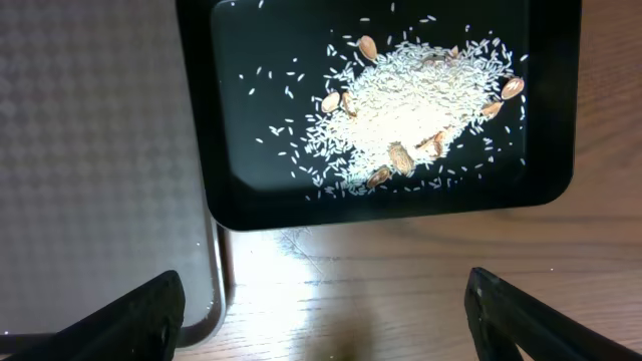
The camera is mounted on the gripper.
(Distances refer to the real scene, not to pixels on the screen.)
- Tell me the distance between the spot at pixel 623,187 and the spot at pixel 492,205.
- roughly 134 mm
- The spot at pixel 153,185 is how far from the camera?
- It's roughly 280 mm from the lens.
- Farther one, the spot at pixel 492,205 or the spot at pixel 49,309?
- The spot at pixel 49,309, I'd say.
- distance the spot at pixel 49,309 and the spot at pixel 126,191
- Approximately 143 mm.
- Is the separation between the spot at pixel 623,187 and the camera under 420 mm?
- yes
